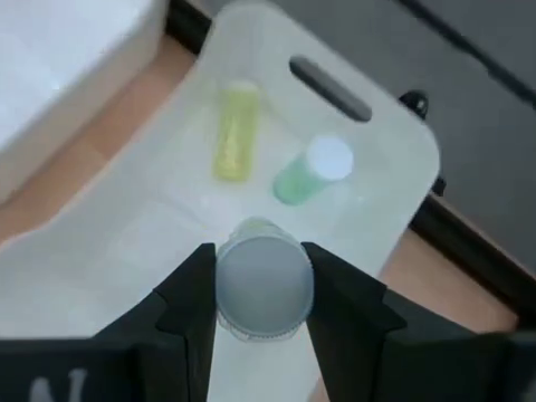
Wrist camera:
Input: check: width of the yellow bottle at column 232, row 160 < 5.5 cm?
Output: yep
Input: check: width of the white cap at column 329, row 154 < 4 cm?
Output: yep
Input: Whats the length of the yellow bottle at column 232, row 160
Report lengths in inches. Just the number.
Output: 2.6
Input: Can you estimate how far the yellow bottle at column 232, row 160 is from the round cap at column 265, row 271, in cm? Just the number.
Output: 15.9
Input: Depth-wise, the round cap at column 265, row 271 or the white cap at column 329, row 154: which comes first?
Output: round cap
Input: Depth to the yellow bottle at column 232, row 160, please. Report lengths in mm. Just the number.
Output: 241
